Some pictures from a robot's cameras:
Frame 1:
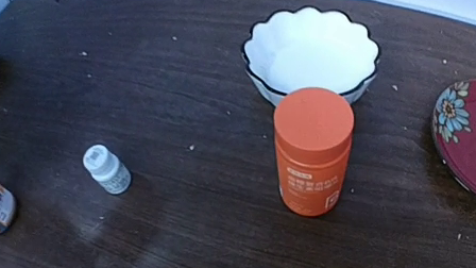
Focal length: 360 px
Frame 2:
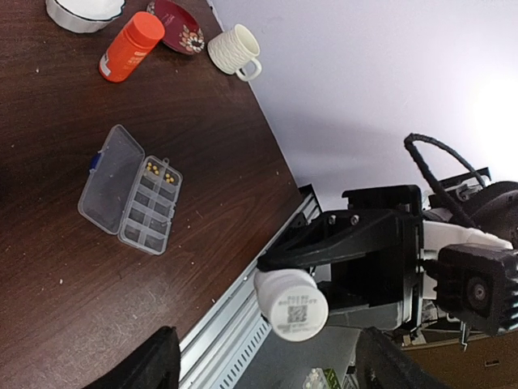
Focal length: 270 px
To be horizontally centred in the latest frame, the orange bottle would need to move right.
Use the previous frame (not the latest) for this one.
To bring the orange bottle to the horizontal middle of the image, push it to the left.
